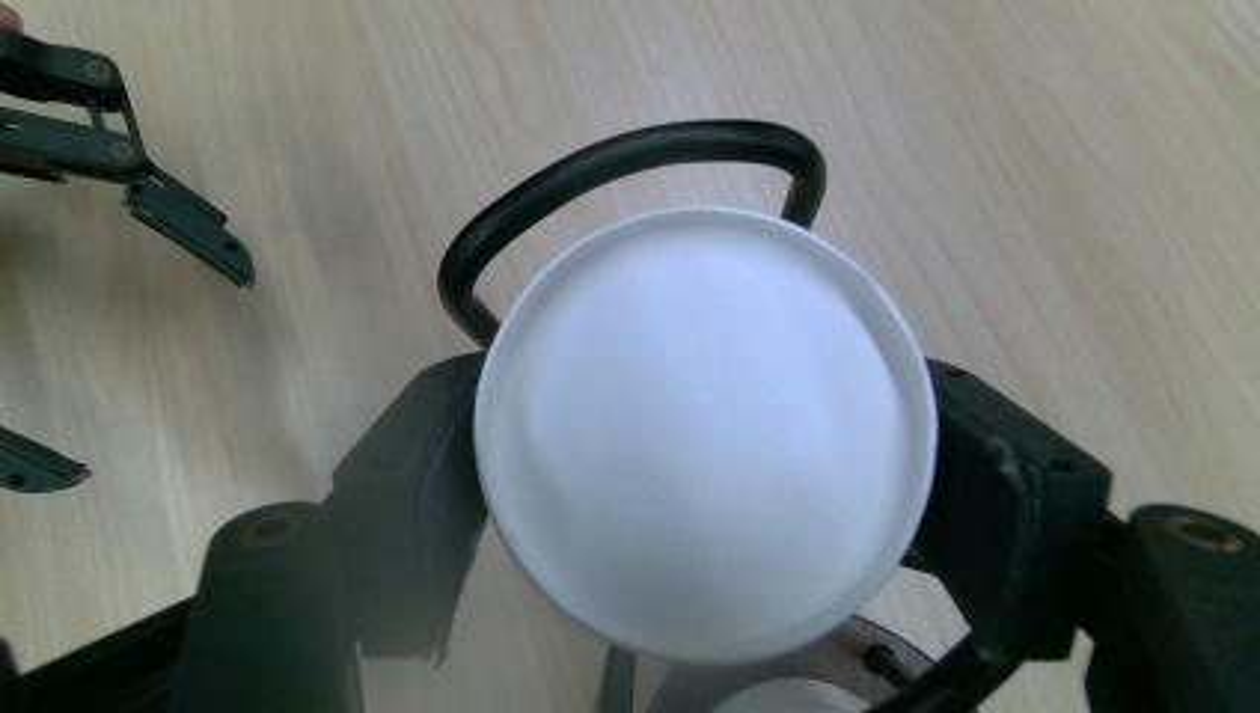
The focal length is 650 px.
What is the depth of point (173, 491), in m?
0.225
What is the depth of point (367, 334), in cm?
23.2
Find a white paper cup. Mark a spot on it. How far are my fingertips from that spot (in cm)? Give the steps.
Where the fingertips would meet: at (679, 393), depth ≈ 11.2 cm
White paper cup: at (705, 426), depth ≈ 7.7 cm
Ahead = object depth − fingertip depth = 7.7 − 11.2 = -3.5 cm
Right of the fingertips ≈ 0.0 cm
Down from the fingertips ≈ 0.2 cm
Total distance = √(ahead² + right² + down²) = √((-3.5)² + 0.0² + 0.2²) = 3.5 cm
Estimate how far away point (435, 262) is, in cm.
23.6
